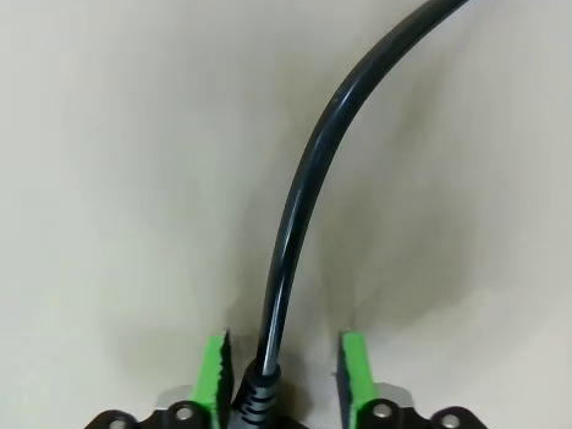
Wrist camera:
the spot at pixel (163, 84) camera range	134 millimeters
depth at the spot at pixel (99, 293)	157 millimeters
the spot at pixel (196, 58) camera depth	131 millimeters
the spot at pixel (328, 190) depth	144 millimeters
